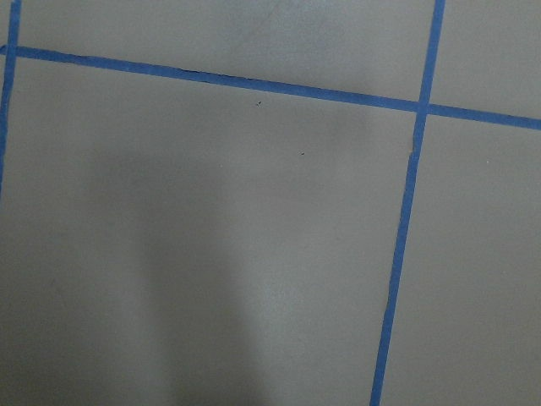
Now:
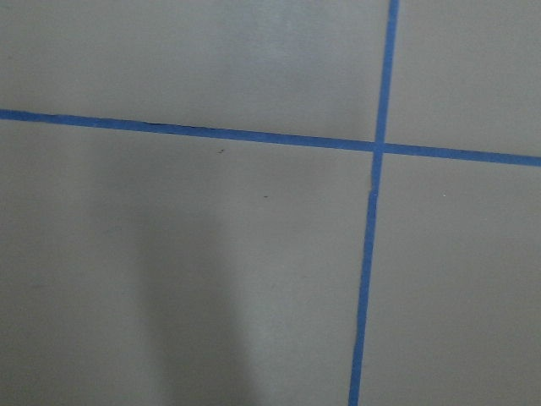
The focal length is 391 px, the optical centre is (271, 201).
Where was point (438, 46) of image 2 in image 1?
[491, 3]
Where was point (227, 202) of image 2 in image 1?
[262, 158]
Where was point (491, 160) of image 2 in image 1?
[538, 127]
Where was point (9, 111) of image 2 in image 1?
[36, 50]
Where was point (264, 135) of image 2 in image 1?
[303, 89]
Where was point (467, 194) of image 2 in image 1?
[510, 162]
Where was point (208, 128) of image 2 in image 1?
[245, 79]
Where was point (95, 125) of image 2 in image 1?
[126, 69]
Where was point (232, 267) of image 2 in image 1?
[263, 225]
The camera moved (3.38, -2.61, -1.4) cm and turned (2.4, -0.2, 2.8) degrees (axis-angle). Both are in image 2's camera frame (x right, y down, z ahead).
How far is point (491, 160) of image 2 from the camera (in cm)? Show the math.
In image 1: (538, 127)
Lens distortion: small
Without the rotation = (538, 127) rotated by (-2.4, 0.2, -2.8) degrees = (534, 131)
Disparity in x = 534 - 491 = 43 px
Pixels from centre = 534 - 271 = 263 px
Depth = (focal length * move right - pixels from centre * move ahead) / disparity = (391 * 3.38 - 263 * (-1.4)) / 43 = (1321.58 - (-368.2)) / 43 = 1689.78 / 43 = 39.3 cm
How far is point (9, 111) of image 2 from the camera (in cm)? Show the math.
In image 1: (36, 50)
Lens distortion: small
Without the rotation = (36, 50) rotated by (-2.4, 0.2, -2.8) degrees = (35, 80)
Disparity in y = 80 - 111 = -31 px
Pixels from centre = 80 - 201 = -121 px
Depth = (focal length * move down - pixels from centre * move ahead) / disparity = (391 * (-2.61) - (-121) * (-1.4)) / (-31) = (-1020.51 - 169.4) / (-31) = -1189.91 / (-31) = 38.4 cm
